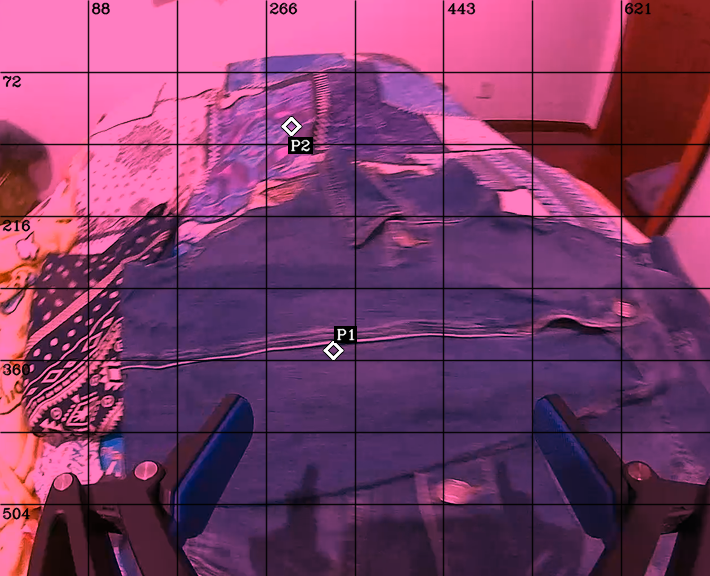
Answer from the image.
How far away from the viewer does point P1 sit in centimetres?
22.6
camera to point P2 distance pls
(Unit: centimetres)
45.5
